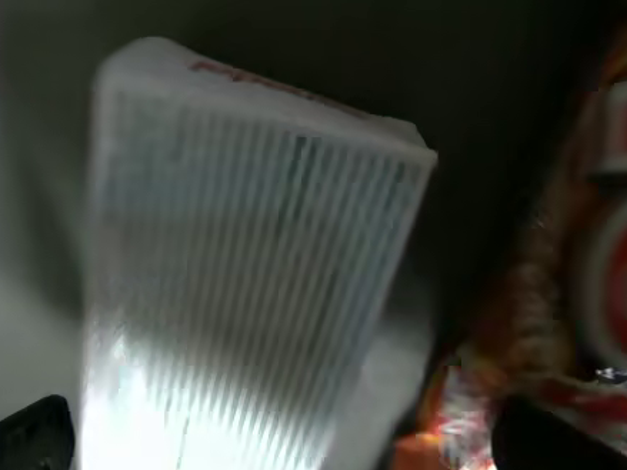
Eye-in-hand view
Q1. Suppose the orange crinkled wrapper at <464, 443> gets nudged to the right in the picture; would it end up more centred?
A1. no

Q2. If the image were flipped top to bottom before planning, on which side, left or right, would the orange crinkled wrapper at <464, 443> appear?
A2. right

